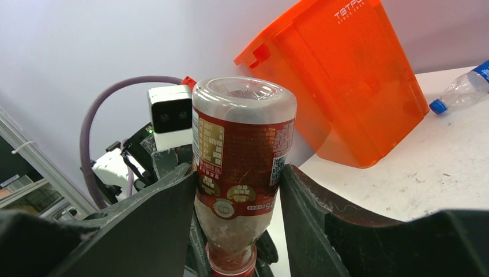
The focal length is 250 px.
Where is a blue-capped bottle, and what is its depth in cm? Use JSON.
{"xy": [461, 92], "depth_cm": 52.8}
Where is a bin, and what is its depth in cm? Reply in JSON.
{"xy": [352, 86], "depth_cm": 51.5}
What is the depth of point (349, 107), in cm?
51.8
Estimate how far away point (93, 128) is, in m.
0.688
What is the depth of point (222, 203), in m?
0.139
